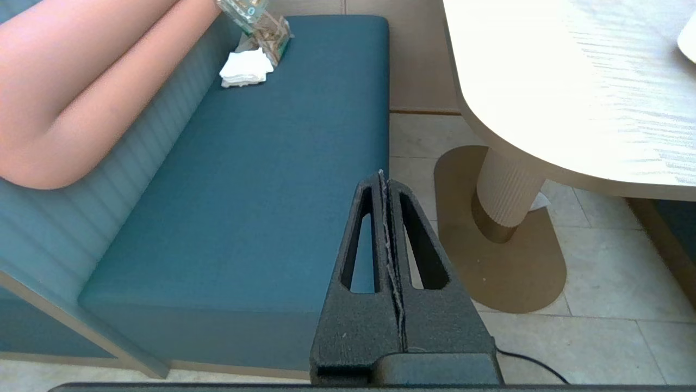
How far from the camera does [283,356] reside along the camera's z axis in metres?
0.724

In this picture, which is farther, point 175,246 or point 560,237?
point 560,237

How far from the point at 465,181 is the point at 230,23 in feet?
3.181

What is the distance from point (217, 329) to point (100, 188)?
31.3 centimetres

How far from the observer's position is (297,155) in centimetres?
77.7

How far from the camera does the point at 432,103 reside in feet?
5.349

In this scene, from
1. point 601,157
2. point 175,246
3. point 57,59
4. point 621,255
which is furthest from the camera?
point 621,255

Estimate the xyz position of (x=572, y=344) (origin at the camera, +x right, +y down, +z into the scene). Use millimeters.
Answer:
(619, 398, 966)

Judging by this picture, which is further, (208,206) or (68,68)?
(208,206)

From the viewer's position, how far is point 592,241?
1.185 metres

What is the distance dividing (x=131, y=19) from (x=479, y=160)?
121.9cm

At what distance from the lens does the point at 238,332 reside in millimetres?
625

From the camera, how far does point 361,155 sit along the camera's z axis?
77.6cm

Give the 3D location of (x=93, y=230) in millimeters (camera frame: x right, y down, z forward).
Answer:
(-421, 51, 589)

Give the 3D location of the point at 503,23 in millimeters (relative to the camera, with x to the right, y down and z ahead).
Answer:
(248, -280, 560)

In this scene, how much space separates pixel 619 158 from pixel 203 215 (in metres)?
0.634

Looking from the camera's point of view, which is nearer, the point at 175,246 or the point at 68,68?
the point at 68,68

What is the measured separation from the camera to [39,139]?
45.9 centimetres

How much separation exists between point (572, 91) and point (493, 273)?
768mm

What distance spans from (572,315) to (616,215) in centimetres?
47.8

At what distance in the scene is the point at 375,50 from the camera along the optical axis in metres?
1.107

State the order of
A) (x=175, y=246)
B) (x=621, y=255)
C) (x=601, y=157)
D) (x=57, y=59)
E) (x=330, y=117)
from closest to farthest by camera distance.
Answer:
(x=601, y=157) → (x=57, y=59) → (x=175, y=246) → (x=330, y=117) → (x=621, y=255)

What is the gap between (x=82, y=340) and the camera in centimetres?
71.9
